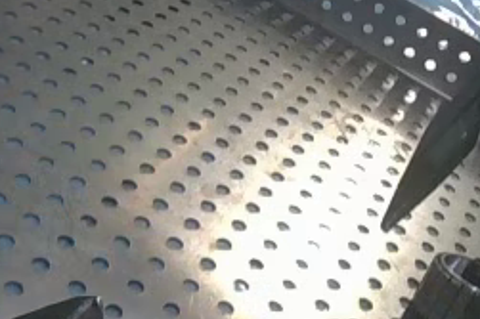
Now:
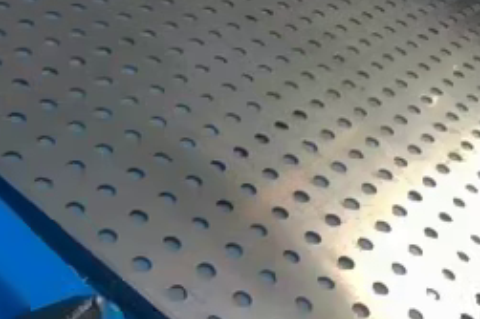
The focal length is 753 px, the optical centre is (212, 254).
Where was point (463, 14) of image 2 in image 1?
[294, 39]
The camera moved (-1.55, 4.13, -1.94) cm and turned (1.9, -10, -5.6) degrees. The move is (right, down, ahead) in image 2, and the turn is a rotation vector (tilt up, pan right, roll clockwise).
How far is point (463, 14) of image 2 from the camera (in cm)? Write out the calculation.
Match in image 1: (294, 39)
Lens distortion: small
With the camera's turn undone = (294, 39) rotated by (-1.9, 10, 5.6) degrees = (450, 74)
Shift in y = 74 - 14 = 60 px
Pixels from centre = 74 - 254 = -180 px
Depth = (focal length * move down - pixels from centre * move ahead) / shift = (753 * 4.13 - (-180) * (-1.94)) / 60 = (3109.89 - 349.2) / 60 = 2760.69 / 60 = 46.0 cm
